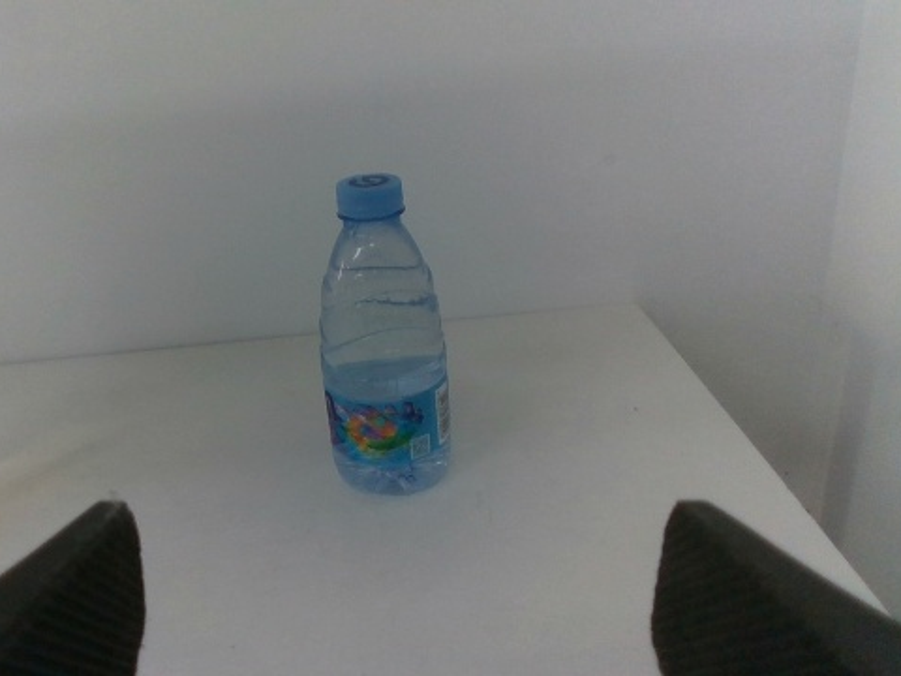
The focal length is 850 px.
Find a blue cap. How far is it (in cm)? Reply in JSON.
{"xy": [368, 190], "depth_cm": 39.0}
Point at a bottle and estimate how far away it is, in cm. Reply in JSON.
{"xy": [381, 322], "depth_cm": 40.8}
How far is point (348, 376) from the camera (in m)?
0.42
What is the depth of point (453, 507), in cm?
43.7
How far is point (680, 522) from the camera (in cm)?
11.0
